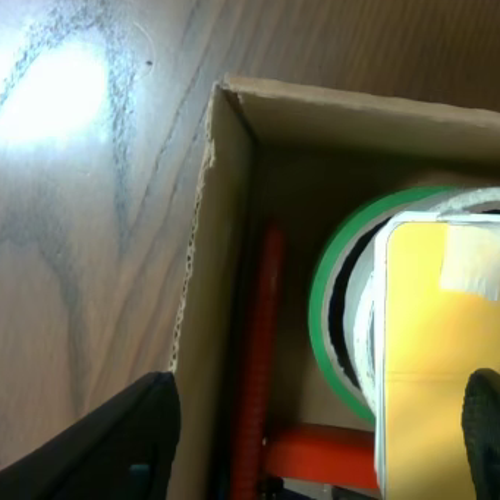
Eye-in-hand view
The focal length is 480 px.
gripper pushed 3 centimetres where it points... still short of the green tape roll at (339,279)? Yes
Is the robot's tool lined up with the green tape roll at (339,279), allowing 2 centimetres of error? Yes
